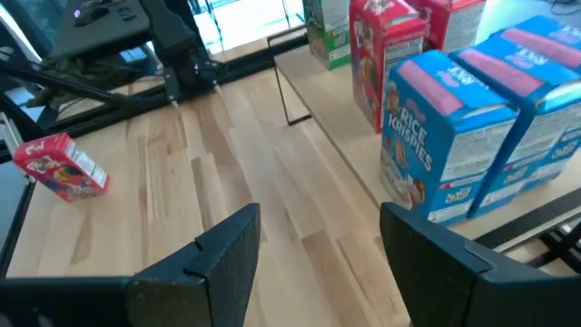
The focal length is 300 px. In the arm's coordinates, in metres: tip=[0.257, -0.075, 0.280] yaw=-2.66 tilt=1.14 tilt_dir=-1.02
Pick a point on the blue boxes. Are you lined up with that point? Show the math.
Blue boxes: pixel (454, 128)
Spot straight below the gripper: below the image
Error right in the image ≈ 0.072 m
Error up in the image ≈ 0.060 m
Image right, in the arm's axes = (cos(yaw), sin(yaw)) = (cos(-2.66), sin(-2.66)) = (-0.886, -0.463)
Image up, in the arm's axes = (-sin(yaw), cos(yaw)) = (0.463, -0.886)
Move = error right × image right + error up × image up = 0.072 × (-0.886, -0.463) + 0.060 × (0.463, -0.886) = (-0.036, -0.086) m
Target = tip + move = (0.257, -0.075) + (-0.036, -0.086) = (0.221, -0.161) m
Distance to move = √((-0.036)² + (-0.086)²) = 0.093 m
Lined up (within 0.02 m)? 0.093 ≥ 0.02, so no
